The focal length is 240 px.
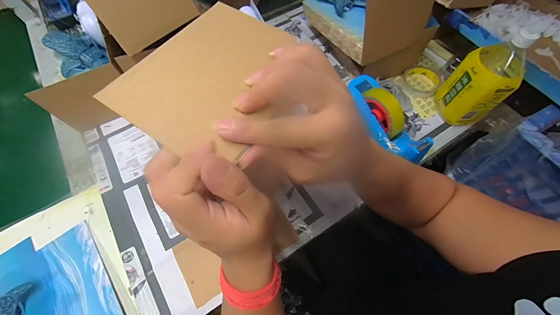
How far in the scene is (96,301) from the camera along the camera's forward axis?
38.4 centimetres

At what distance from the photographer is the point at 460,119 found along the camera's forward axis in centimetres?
51.3

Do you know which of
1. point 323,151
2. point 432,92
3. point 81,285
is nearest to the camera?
point 323,151

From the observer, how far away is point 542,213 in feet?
1.514

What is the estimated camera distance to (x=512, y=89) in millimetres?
425

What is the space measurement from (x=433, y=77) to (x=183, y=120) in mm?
634

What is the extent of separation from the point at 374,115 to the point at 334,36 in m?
0.227

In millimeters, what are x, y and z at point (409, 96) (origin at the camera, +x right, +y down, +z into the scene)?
(314, -147, 572)

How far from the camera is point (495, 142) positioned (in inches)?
19.03

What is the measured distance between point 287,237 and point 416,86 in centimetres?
49.8

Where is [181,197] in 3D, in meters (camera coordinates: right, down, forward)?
(-0.057, 0.023, 0.135)

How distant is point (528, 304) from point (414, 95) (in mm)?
487

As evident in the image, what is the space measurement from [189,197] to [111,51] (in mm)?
497

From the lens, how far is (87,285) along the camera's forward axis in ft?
1.297

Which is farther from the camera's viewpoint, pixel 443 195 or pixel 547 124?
pixel 547 124

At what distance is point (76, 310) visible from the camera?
379mm

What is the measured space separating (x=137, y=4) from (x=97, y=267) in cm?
45.8

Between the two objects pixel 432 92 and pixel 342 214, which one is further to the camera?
pixel 432 92

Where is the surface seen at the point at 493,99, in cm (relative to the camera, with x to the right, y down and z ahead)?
(41.0, -11.0, 45.3)

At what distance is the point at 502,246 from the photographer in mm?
230

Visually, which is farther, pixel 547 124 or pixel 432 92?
pixel 432 92

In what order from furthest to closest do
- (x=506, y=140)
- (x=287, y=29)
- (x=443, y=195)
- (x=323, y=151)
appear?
(x=287, y=29) → (x=506, y=140) → (x=443, y=195) → (x=323, y=151)

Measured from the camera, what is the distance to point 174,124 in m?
0.176
